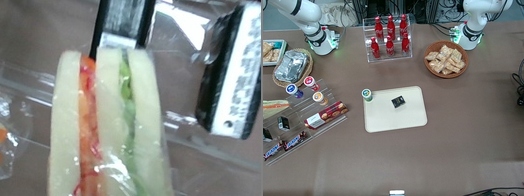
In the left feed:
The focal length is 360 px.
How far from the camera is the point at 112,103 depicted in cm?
16.7

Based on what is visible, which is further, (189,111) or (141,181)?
(189,111)

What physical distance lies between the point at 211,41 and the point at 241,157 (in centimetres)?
15.5

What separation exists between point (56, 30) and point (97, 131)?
0.214m

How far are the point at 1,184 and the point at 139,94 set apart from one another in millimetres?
251

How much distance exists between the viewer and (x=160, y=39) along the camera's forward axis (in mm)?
341

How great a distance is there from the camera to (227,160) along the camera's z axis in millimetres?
351

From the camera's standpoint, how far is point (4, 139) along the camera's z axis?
0.673ft

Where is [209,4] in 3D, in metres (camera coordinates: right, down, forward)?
(0.069, -0.082, 0.330)

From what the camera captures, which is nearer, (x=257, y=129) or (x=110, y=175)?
(x=110, y=175)

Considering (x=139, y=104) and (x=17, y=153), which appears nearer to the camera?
(x=139, y=104)

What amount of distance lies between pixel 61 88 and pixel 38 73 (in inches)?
7.21

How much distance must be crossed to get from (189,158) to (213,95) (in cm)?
15.5

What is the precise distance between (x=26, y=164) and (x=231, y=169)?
0.202m

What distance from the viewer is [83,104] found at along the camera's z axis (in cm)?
16.8

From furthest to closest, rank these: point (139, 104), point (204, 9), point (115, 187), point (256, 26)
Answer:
1. point (204, 9)
2. point (256, 26)
3. point (139, 104)
4. point (115, 187)

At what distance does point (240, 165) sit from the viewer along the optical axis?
35.1 cm

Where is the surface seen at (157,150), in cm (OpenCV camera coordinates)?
(1.1, 2.2, 15.0)

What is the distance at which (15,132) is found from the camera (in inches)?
8.24

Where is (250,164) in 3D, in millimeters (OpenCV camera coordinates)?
(114, 64, 349)

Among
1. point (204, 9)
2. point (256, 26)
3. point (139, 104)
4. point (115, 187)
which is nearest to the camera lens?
point (115, 187)

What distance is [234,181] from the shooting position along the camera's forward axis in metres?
0.353

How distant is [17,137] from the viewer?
0.687ft
